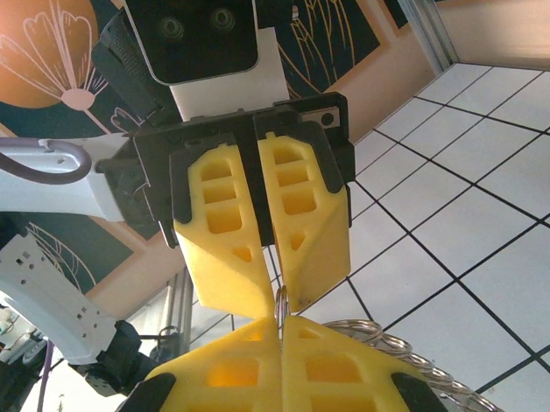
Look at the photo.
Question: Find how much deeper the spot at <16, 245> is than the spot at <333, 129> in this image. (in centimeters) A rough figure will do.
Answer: 22

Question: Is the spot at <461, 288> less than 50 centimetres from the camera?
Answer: yep

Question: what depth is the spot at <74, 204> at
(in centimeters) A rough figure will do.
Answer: 27

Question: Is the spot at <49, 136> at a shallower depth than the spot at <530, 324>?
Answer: nope

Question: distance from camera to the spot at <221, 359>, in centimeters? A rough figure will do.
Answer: 7

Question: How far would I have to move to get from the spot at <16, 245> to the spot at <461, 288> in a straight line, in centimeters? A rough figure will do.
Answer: 48

